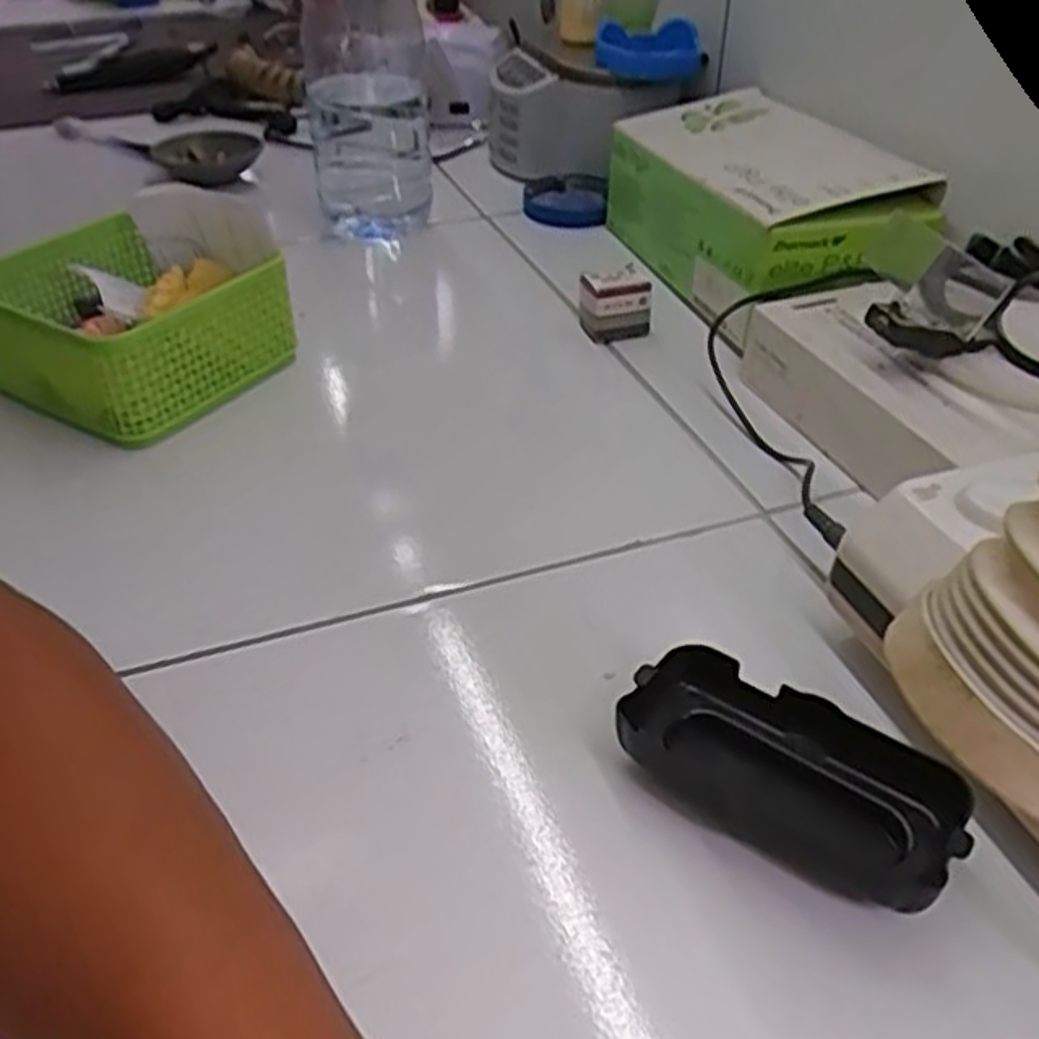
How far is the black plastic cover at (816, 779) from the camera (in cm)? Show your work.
Edge pixels: (633, 674), (969, 857)
True size ≈ 12.7 cm
Size in the image = sqrt((969 - 633)^2 + (857 - 674)^2) = 383 px
Focal length ≈ 960 px
Distance = focal length * true size / size in the image = 960 * 12.7 / 383 = 31.8 cm
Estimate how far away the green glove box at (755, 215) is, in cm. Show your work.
Edge pixels: (649, 268), (937, 172)
True size ≈ 19.7 cm
Size in the image = sqrt((937 - 649)^2 + (268 - 172)^2) = 304 px
Distance = focal length * true size / size in the image = 960 * 19.7 / 304 = 62.2 cm
